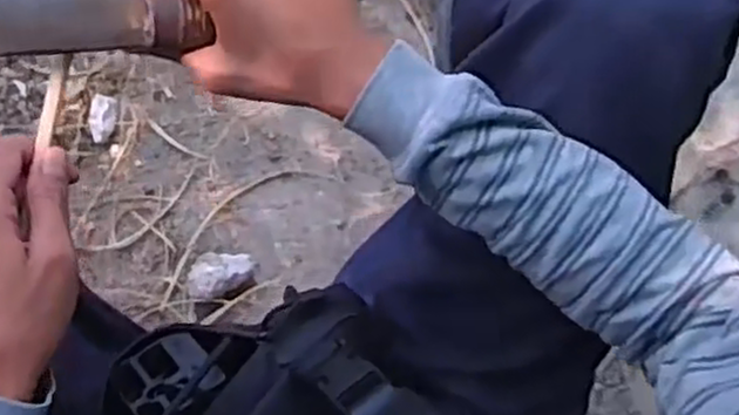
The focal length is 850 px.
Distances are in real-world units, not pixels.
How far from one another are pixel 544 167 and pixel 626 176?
2.14 inches

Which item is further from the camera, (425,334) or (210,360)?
(425,334)

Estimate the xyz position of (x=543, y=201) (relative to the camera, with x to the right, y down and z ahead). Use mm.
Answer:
(93, -2, 494)

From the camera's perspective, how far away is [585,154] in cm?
51.0

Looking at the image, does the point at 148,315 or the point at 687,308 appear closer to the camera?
the point at 687,308

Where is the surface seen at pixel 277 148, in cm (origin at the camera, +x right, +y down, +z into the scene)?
(-11.4, -7.1, 104.2)

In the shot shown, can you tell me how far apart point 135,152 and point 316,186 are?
0.731 ft

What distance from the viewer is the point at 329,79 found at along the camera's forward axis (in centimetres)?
49.3

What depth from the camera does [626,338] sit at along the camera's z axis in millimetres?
512

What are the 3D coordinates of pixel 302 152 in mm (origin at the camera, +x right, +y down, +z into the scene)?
(-84, -65, 1044)

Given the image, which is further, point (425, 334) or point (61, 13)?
point (425, 334)

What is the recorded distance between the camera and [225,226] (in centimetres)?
102.1

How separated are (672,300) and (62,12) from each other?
1.180 feet

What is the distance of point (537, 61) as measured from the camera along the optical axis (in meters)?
0.539

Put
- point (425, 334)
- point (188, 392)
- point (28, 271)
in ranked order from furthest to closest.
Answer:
point (425, 334) > point (188, 392) > point (28, 271)

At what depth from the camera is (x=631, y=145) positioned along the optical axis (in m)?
0.532

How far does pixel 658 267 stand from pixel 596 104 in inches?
3.97

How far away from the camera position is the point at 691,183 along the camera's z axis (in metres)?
1.137

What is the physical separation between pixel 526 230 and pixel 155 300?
608mm

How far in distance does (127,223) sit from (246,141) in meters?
0.176

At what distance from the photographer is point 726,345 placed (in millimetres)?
454

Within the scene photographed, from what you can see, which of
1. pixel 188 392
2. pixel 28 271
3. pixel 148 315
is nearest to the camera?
pixel 28 271

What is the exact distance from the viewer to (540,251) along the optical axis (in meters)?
0.507
